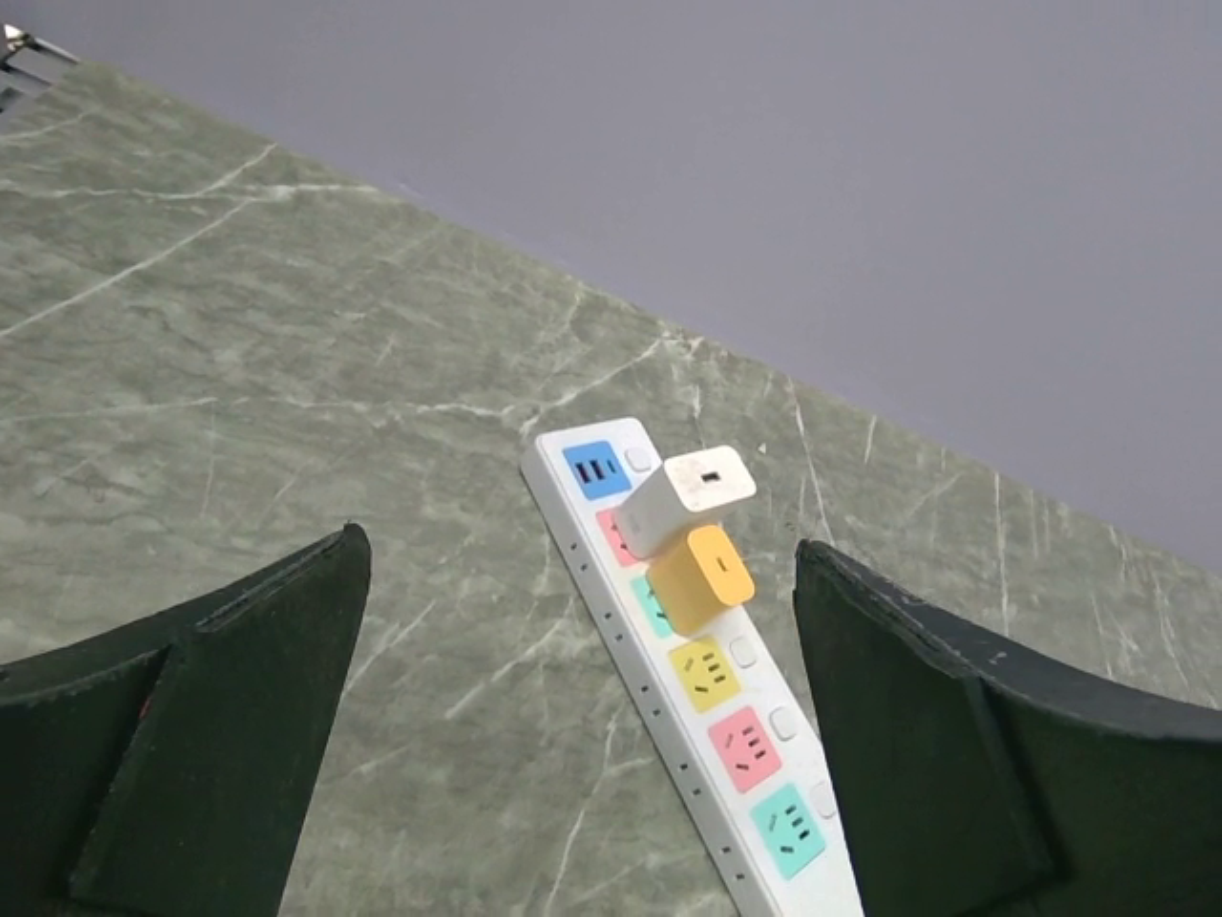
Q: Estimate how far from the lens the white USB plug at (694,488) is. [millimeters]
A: 376 millimetres
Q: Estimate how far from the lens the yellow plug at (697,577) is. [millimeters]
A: 372 millimetres
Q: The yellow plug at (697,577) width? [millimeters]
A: 49 millimetres
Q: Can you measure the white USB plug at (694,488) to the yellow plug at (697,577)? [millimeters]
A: 45 millimetres
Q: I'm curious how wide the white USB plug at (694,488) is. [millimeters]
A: 36 millimetres
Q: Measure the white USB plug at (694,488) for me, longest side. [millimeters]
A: 75 millimetres
